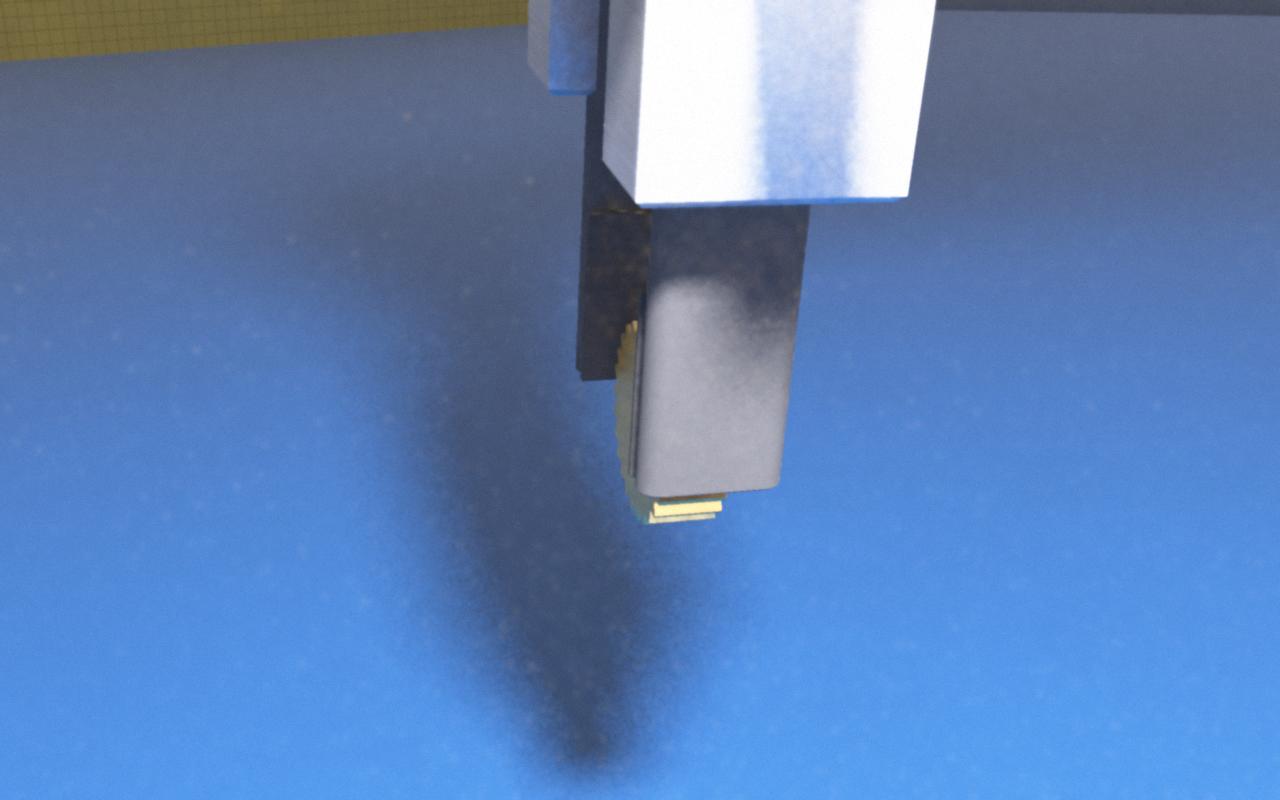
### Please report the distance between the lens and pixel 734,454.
Approximately 0.184 metres

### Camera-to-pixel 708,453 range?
Approximately 0.183 metres

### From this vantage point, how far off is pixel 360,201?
Approximately 1.075 metres

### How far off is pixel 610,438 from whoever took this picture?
Approximately 0.544 metres

